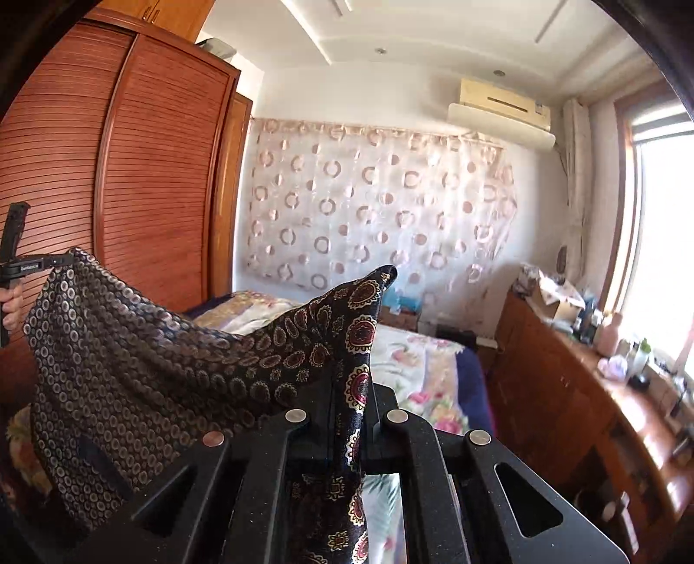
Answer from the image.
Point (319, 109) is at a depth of 6 feet.
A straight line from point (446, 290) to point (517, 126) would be 5 feet long.
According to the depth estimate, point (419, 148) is 6 feet from the camera.
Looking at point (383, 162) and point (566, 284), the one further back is point (383, 162).
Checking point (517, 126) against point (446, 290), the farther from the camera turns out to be point (446, 290).
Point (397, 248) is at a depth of 7 feet.
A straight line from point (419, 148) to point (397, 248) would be 3 feet long.
